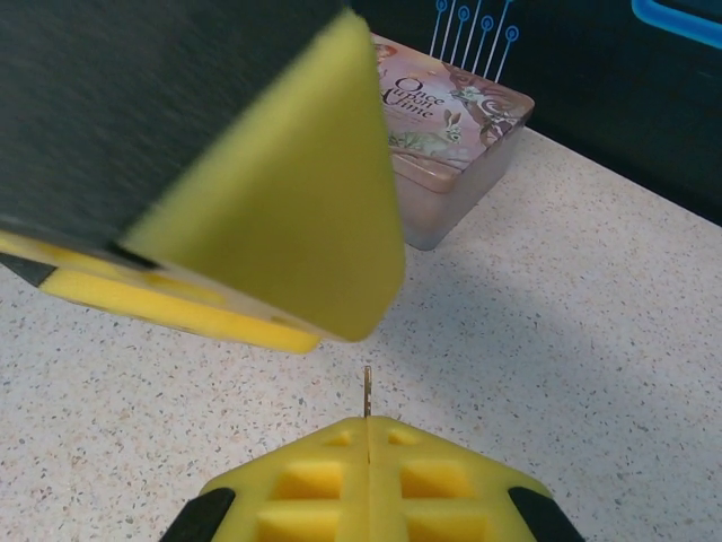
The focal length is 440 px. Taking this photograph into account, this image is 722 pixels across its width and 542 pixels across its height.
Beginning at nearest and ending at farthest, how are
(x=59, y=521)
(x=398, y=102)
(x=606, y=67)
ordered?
(x=59, y=521) < (x=398, y=102) < (x=606, y=67)

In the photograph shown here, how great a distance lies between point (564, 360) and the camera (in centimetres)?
34.4

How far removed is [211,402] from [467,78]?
0.389 meters

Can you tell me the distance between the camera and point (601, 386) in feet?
1.090

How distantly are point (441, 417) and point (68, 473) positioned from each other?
0.238m

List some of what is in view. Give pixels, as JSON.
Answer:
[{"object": "thin dark metal key", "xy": [368, 392]}]

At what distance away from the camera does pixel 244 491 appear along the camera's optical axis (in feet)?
0.208

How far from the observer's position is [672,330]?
37.2 cm

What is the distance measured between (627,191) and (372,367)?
0.372 m

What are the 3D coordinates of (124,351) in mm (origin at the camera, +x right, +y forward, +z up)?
(-173, 320, -55)

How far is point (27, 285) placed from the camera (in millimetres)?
350

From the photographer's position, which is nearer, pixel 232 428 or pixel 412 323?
pixel 232 428

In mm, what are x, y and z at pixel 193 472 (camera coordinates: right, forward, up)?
(-105, 271, -122)

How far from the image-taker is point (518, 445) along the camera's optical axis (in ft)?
0.979

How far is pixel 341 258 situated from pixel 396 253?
1.3cm

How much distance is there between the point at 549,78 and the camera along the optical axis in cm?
53.7

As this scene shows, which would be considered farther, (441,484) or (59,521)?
(59,521)

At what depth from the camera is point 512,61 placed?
1.829 ft
